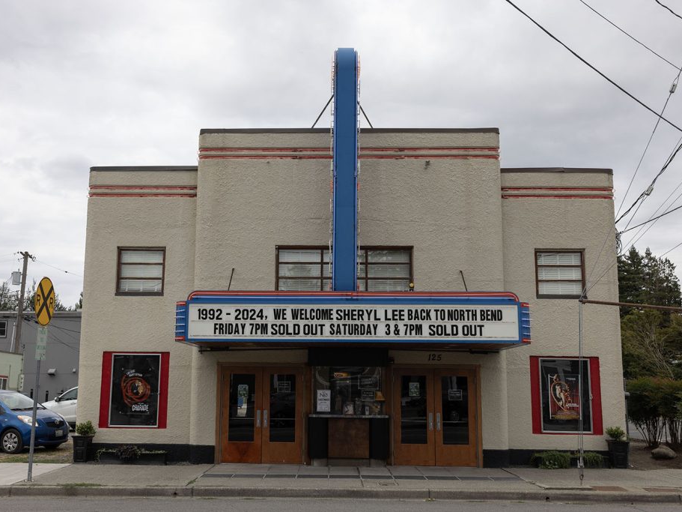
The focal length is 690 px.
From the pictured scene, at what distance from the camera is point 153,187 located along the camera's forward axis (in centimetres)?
1662

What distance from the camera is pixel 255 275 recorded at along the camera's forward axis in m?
15.9

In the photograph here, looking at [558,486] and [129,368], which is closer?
[558,486]

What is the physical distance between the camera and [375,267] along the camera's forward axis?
16.1 metres

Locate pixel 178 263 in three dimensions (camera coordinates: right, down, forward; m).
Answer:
(-3.85, 0.18, 16.36)

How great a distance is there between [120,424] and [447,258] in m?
8.41

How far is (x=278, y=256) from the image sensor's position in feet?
52.8

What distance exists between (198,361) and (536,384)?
25.5 ft

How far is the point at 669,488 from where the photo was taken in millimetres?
12992

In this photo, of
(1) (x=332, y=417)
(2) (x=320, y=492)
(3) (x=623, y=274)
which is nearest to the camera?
(2) (x=320, y=492)

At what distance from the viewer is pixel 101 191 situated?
16.7 m

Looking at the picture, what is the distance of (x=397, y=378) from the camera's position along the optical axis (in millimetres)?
15552

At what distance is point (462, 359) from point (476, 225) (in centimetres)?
306

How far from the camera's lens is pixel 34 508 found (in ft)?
35.1

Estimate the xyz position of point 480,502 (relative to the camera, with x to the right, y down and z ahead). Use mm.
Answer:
(2407, 4238, 12004)

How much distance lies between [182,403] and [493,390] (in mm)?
7064

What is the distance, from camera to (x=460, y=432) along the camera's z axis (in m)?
15.4

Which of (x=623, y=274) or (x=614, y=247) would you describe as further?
(x=623, y=274)

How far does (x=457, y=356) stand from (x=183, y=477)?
253 inches

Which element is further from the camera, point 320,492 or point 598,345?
point 598,345

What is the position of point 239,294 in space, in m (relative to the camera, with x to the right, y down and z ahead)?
(-2.03, 0.77, 13.79)

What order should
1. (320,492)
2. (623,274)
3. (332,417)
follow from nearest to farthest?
(320,492)
(332,417)
(623,274)

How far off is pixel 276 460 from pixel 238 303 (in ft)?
12.8
